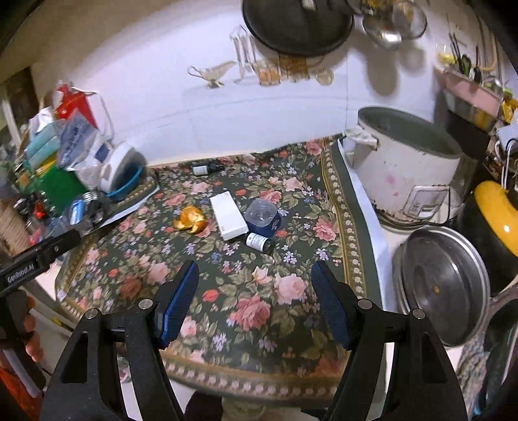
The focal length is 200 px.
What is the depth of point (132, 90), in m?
0.444
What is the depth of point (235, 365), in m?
0.225
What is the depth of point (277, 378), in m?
0.203
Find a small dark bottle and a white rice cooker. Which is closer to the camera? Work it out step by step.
Small dark bottle: at (202, 170), depth ≈ 57.2 cm
White rice cooker: at (405, 161), depth ≈ 24.9 cm
Comparison: 24.9 < 57.2
Answer: white rice cooker
